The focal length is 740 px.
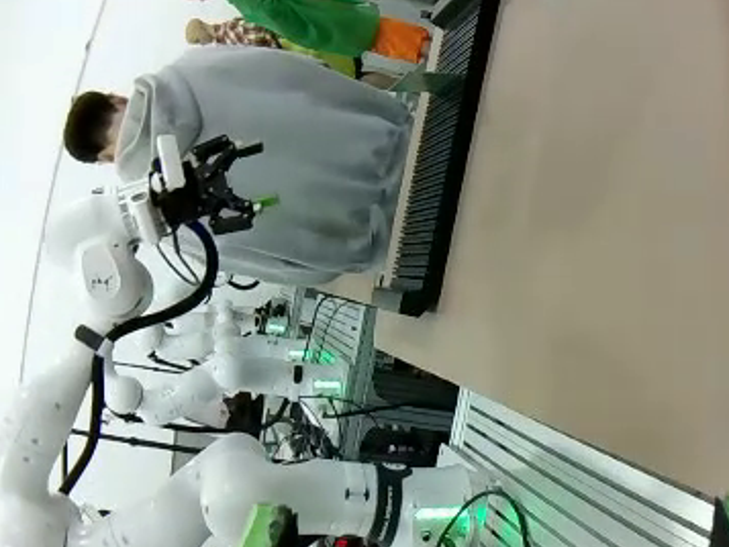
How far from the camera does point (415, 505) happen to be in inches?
40.37

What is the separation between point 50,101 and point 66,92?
0.447ft

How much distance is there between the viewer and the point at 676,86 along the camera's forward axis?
48.7 cm

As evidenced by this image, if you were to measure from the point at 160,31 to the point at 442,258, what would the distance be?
484.1 centimetres

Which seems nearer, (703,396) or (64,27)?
(703,396)

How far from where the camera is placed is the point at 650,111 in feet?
1.706

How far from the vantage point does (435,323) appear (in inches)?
36.80

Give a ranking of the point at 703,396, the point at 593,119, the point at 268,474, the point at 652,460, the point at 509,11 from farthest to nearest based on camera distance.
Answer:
the point at 268,474, the point at 509,11, the point at 593,119, the point at 652,460, the point at 703,396

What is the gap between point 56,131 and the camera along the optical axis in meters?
5.083

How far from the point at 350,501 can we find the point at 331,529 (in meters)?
0.055

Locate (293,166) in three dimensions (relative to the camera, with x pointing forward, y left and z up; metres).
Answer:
(1.340, 0.133, 0.196)

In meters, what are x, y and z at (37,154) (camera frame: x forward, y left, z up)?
(5.065, 2.440, 0.888)

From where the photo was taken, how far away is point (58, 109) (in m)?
5.060

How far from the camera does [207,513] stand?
3.202 feet

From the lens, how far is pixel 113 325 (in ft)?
3.417

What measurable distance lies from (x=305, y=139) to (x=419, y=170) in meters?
0.342

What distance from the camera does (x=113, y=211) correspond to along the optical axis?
1042 mm

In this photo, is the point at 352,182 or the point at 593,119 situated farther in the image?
the point at 352,182

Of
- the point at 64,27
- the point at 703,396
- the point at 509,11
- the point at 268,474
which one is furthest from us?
the point at 64,27

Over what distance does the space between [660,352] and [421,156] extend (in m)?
0.687

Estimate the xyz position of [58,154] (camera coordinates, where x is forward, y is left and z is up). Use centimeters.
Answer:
(510.8, 228.7, 88.6)

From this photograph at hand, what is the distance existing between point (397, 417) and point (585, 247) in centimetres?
167.5

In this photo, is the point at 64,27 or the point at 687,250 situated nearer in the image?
the point at 687,250
